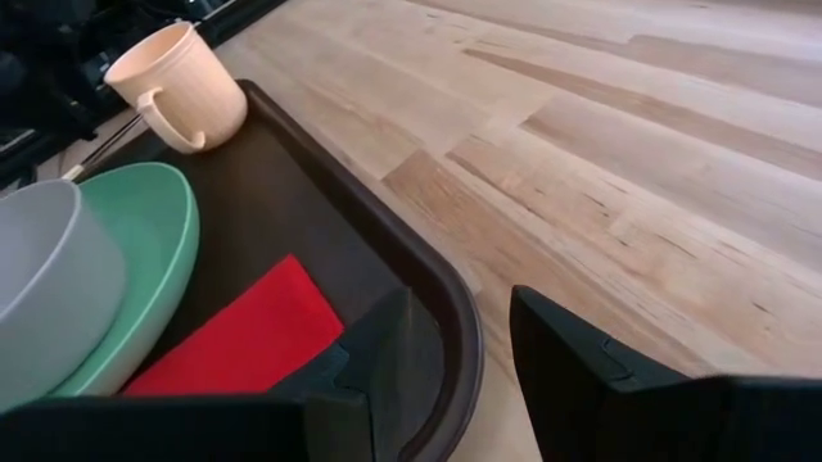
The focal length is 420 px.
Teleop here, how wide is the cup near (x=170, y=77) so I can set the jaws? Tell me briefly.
About 11.6 cm.
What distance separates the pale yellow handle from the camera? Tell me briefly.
35.7 cm, roughly.
